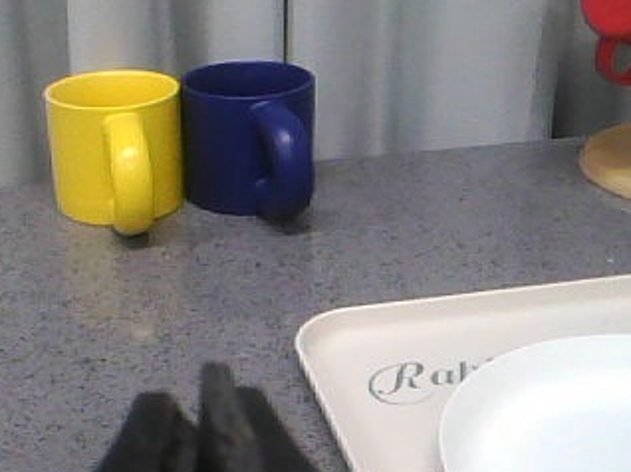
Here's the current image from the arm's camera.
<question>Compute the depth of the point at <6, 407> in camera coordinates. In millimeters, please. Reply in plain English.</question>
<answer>The point at <6, 407> has a depth from the camera of 433 mm.</answer>
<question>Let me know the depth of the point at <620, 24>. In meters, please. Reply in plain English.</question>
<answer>From the viewpoint of this photo, the point at <620, 24> is 0.595 m away.</answer>
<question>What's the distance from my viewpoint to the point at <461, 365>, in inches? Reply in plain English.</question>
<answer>The point at <461, 365> is at a depth of 18.6 in.</answer>
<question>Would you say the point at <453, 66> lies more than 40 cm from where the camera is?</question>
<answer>Yes</answer>
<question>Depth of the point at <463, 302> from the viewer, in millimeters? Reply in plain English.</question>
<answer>In this image, the depth of the point at <463, 302> is roughly 511 mm.</answer>
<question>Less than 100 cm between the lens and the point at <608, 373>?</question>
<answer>Yes</answer>
